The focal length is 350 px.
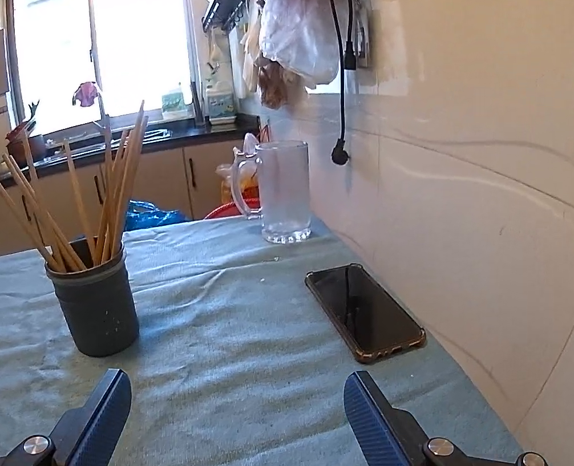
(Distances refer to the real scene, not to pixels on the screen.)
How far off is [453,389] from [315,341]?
141 millimetres

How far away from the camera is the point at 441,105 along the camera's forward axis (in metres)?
0.444

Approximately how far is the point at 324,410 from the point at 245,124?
4.974ft

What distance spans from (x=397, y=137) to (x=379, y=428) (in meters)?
0.554

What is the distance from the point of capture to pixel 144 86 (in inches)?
70.89

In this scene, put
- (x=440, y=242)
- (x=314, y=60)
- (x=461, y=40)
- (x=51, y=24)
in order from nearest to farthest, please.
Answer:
(x=461, y=40), (x=440, y=242), (x=314, y=60), (x=51, y=24)

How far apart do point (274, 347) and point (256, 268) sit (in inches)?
6.24

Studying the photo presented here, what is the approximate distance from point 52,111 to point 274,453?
7.180ft

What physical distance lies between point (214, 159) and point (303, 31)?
890 mm

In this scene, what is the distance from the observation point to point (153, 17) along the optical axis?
5.497ft

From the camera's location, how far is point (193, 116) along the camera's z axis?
6.170 feet

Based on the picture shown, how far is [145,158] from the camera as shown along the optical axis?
138.7cm

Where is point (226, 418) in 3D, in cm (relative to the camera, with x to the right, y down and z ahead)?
(-4.4, 14.2, 23.9)

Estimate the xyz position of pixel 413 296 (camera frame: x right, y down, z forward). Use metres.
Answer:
(0.226, 0.105, 0.586)

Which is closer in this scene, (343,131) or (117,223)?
(117,223)

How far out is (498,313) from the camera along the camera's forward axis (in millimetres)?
390

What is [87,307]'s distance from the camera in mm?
275

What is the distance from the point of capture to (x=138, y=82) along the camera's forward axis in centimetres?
178.1

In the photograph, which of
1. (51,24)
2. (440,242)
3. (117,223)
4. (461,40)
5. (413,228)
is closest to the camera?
(117,223)

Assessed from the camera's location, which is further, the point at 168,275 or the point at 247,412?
the point at 168,275

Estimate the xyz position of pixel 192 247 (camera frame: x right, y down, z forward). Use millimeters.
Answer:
(-148, 21, 539)

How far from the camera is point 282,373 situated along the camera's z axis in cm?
28.8
